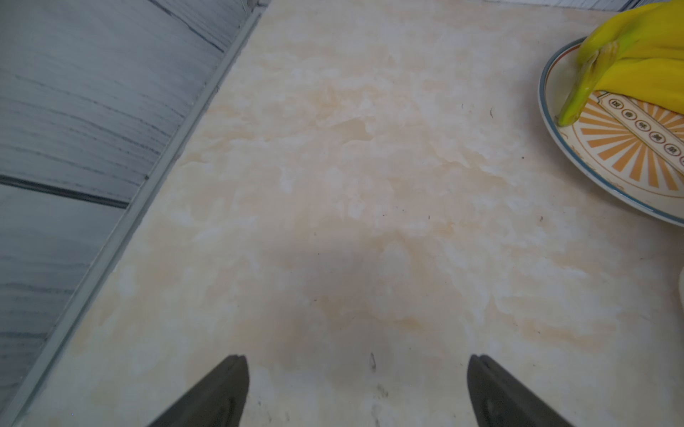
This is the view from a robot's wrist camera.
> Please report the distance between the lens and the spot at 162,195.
0.206 m
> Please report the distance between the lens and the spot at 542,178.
0.202 m
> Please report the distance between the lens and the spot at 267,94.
0.251 m
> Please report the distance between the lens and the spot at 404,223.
0.190 m
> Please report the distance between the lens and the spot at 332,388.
0.148 m
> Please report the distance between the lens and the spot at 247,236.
0.189 m
